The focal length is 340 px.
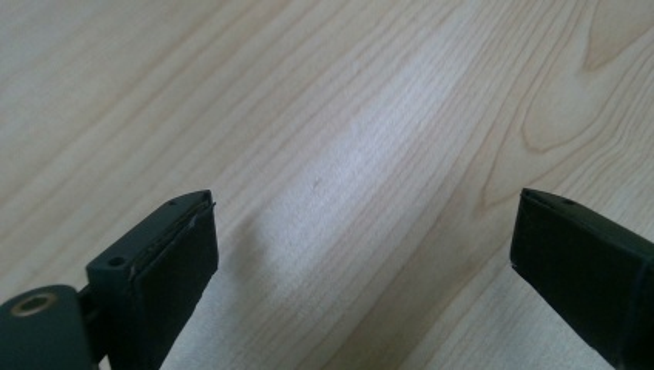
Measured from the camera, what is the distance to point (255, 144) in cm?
12.4

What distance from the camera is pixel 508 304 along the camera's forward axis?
106 millimetres

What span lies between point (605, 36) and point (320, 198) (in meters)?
0.13

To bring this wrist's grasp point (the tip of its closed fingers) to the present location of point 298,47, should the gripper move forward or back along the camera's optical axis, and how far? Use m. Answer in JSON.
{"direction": "forward", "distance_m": 0.022}

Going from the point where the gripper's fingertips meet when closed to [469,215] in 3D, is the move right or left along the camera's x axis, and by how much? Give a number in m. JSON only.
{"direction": "right", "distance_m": 0.039}

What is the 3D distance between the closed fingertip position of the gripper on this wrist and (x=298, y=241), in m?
0.02

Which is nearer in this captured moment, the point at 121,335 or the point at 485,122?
the point at 121,335

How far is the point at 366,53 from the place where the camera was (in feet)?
0.44

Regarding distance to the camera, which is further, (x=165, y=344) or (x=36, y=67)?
(x=36, y=67)

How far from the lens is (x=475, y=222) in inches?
4.48

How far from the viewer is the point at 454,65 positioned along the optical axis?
130 millimetres

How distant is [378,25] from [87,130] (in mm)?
122

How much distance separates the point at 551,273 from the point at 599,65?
98 millimetres

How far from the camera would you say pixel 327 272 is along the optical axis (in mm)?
111

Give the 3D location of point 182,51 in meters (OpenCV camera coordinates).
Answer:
(-0.059, -0.055, 0.136)

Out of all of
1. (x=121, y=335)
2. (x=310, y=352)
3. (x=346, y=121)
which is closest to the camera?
(x=121, y=335)

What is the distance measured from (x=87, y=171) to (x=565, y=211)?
0.15 m

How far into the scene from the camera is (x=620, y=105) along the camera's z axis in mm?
123

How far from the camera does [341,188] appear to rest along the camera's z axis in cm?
11.9

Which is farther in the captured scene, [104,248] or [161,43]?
[161,43]

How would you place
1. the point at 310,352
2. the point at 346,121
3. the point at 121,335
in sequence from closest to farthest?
the point at 121,335, the point at 310,352, the point at 346,121

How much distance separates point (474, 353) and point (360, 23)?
0.13 metres

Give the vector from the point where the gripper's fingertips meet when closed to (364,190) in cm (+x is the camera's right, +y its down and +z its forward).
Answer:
(0.3, -0.6, 0.5)

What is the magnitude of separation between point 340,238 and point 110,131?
3.82 inches

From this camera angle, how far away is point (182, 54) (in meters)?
0.14

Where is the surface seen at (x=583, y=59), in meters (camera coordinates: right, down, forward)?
(0.099, -0.049, 0.129)

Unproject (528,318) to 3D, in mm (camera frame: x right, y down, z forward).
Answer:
(63, 42, 105)
